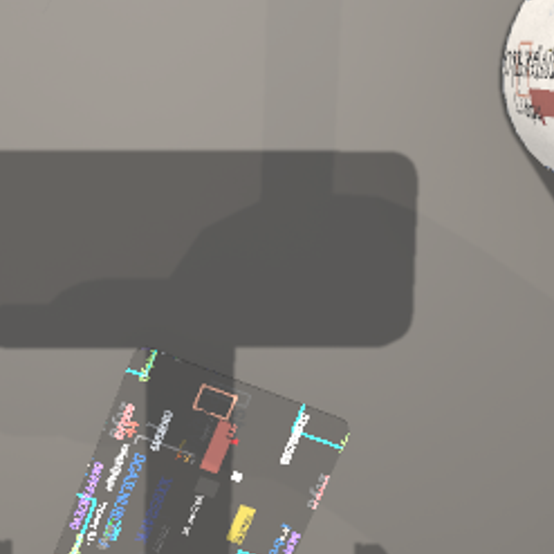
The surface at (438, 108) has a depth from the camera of 235 mm.
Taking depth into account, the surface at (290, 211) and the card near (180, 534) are 81 mm apart.
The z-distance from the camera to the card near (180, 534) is 249 mm.
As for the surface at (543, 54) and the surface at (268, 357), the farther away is the surface at (268, 357).
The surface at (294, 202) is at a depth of 236 mm.
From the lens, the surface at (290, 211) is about 237 mm away.
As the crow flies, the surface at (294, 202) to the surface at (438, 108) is 37 mm.
